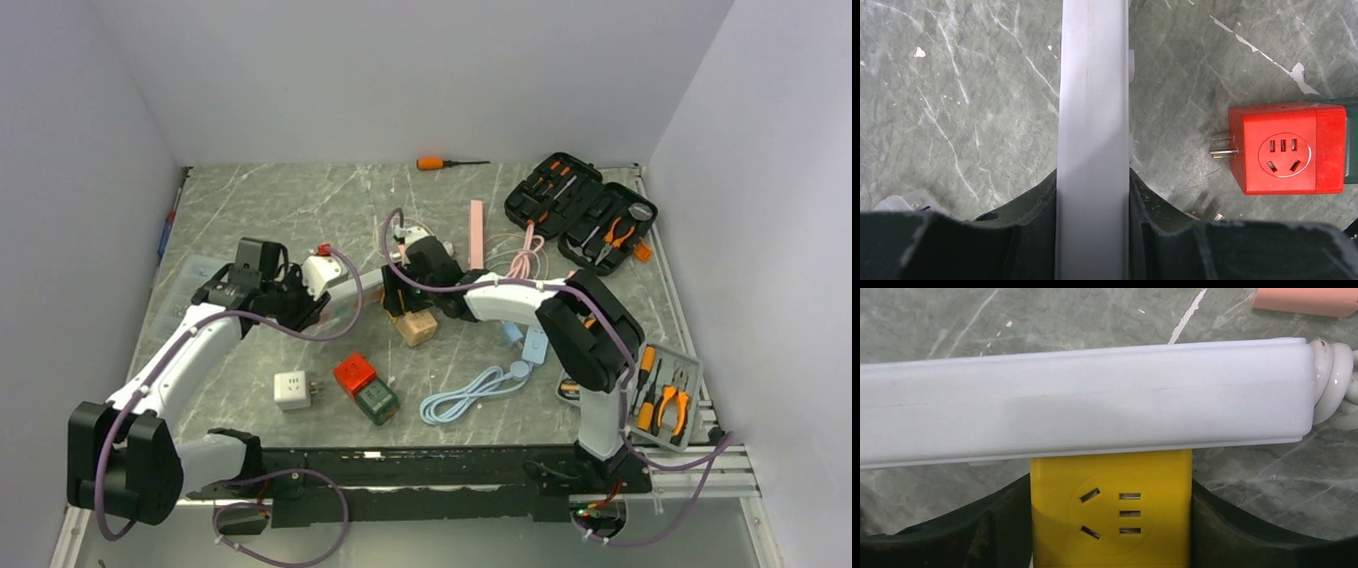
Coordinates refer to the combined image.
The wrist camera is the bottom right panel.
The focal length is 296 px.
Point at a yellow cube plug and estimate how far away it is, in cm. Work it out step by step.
Pixel: (1111, 537)
Endpoints: (1032, 528), (1189, 526)
Span in pixels = sqrt((1189 - 1032)^2 + (528 - 526)^2) = 157 px
Real span ≈ 5.6 cm
Distance from the camera = focal length * real span / span in pixels = 296 * 5.6 / 157 = 10.6 cm
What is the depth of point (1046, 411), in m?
0.087
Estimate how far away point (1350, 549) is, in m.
0.038
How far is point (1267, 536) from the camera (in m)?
0.070
